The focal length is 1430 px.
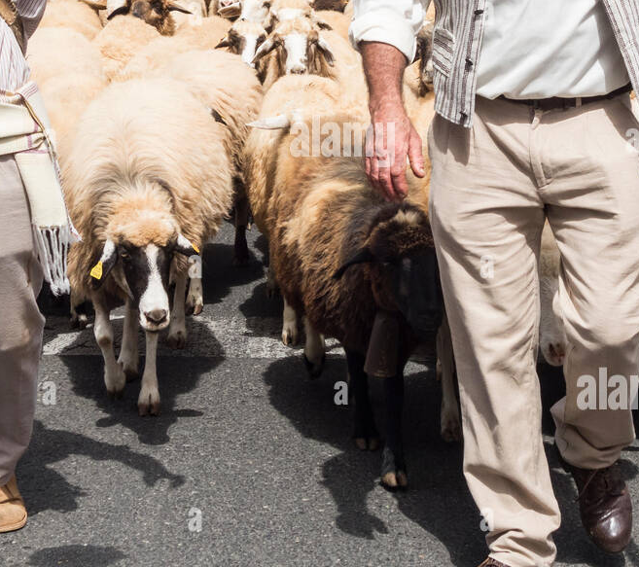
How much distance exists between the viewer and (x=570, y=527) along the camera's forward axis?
4.22 meters

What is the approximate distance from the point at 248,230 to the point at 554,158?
15.0ft

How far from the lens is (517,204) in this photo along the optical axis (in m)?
3.60

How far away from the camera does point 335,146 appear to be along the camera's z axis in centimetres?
580

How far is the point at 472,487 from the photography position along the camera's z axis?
12.3 ft

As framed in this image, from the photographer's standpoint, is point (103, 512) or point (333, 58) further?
point (333, 58)

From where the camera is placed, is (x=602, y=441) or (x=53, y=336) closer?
(x=602, y=441)

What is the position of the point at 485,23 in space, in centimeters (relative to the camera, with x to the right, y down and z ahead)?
(41, -64, 351)

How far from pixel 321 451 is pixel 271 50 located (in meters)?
3.24

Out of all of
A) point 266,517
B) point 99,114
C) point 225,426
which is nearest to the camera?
point 266,517

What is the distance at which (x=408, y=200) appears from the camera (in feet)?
16.0

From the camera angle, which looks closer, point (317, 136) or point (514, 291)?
point (514, 291)

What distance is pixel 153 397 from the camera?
207 inches

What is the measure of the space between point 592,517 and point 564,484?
0.62 meters

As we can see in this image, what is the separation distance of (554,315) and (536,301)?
39.2 inches

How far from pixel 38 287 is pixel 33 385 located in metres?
0.28

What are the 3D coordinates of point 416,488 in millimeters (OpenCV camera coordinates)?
(307, 645, 4561)

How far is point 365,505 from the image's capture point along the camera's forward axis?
4465 millimetres

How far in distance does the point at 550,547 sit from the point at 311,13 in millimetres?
5038

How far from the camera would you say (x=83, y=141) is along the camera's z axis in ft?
19.4

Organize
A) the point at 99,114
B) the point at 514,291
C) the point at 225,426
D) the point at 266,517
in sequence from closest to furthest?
the point at 514,291 → the point at 266,517 → the point at 225,426 → the point at 99,114

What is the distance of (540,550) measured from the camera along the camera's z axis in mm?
3740

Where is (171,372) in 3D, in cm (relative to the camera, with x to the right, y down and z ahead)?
(-59, 35, 575)
